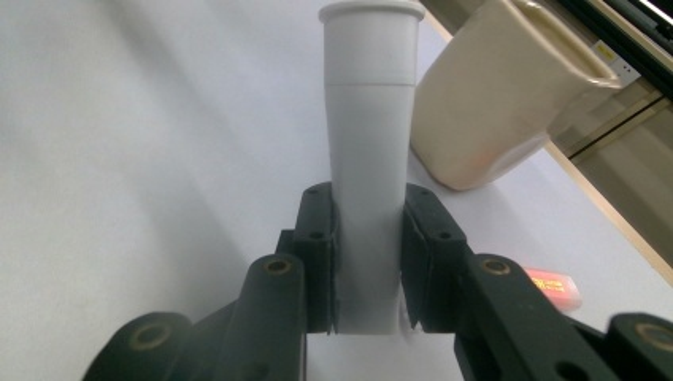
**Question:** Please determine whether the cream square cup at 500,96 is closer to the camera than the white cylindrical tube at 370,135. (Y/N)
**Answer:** N.

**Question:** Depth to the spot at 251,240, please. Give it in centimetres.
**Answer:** Approx. 16.1 centimetres.

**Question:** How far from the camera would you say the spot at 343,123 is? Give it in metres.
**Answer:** Approx. 0.083 metres.

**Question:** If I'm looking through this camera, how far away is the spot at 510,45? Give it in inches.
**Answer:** Approx. 7.3 inches.

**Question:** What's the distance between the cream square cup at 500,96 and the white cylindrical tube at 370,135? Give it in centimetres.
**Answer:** Approx. 14.7 centimetres.

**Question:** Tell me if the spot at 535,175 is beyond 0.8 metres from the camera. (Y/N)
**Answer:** N.

